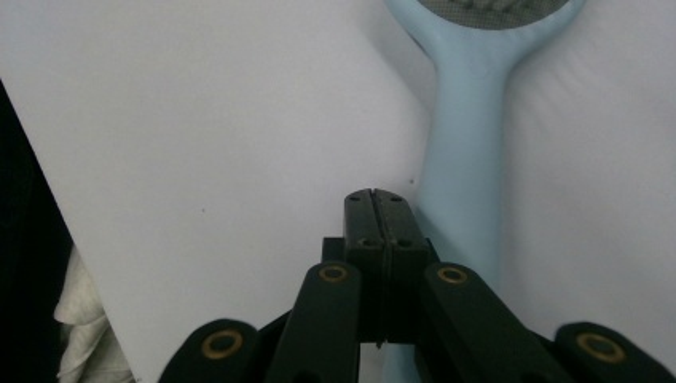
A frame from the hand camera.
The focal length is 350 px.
the surface at x=357, y=45 distance from viewpoint (inches):
5
distance between the surface at x=636, y=272 and the surface at x=337, y=153 (inches):
4
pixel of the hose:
no hose visible
pixel of the handle:
x=466, y=174
